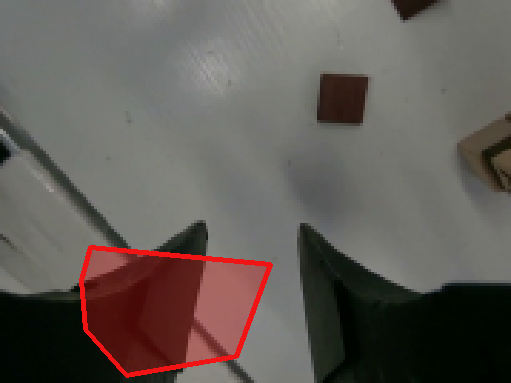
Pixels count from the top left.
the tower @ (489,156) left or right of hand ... right
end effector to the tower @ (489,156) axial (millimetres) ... 49
